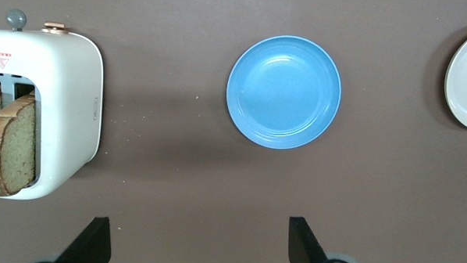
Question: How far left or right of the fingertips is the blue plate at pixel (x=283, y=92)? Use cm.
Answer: right 12.4cm

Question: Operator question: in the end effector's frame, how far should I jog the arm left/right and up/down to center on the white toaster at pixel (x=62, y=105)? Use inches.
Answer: left 7.7in / up 1.8in

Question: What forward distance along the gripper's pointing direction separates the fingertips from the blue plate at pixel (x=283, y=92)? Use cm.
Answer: 38.2cm

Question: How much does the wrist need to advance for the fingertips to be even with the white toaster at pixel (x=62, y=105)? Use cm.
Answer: 23.0cm

